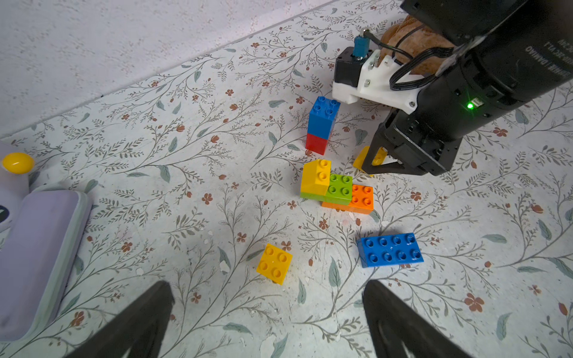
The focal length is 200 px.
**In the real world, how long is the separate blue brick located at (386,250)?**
Best guess, 6.6 centimetres.

